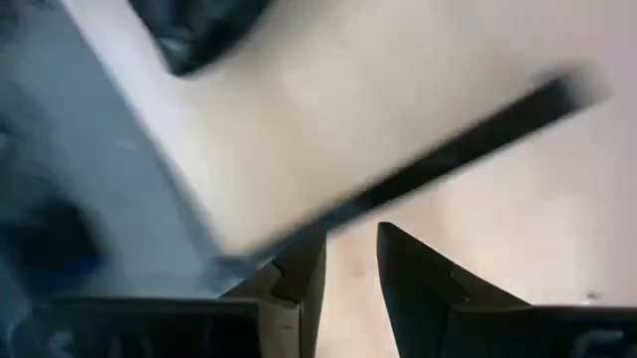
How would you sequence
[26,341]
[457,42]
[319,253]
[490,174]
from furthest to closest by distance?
[490,174] > [457,42] > [319,253] > [26,341]

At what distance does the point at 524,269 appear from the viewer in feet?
0.908

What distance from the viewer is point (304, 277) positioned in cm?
6.8

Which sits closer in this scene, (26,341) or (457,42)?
(26,341)

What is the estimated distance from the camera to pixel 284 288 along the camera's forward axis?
6.2 cm

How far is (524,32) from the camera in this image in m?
0.187

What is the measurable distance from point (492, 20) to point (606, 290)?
23.4 centimetres

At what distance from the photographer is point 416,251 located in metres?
0.083

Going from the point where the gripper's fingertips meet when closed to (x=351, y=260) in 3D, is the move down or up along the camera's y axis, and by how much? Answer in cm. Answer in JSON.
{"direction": "down", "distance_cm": 6.7}

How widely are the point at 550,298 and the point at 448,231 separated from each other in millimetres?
100

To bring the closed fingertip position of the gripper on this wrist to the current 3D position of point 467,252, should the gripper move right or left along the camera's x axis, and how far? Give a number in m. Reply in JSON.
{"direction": "right", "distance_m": 0.124}

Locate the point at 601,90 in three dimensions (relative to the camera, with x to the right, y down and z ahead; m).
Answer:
(0.186, -0.061, 0.211)

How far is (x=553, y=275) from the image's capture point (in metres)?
0.267

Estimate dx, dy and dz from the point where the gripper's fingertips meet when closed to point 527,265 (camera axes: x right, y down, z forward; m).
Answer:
(0.167, 0.052, 0.165)

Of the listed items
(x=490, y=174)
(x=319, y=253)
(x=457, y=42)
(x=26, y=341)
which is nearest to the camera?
(x=26, y=341)

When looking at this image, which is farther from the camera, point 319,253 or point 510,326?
point 319,253

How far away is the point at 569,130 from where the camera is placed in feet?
0.744

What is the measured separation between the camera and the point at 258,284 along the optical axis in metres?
0.064

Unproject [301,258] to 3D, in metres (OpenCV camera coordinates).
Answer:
(-0.005, 0.018, 0.078)

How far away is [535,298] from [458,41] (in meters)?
0.241

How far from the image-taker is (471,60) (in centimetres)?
16.5

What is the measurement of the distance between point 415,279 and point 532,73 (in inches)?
7.07

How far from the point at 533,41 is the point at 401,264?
184mm

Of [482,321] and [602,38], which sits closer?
[482,321]

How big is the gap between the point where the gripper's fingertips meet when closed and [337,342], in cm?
35.2

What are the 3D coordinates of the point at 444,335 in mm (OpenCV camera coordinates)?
(23, 29, 60)

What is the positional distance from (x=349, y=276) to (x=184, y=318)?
34.7cm
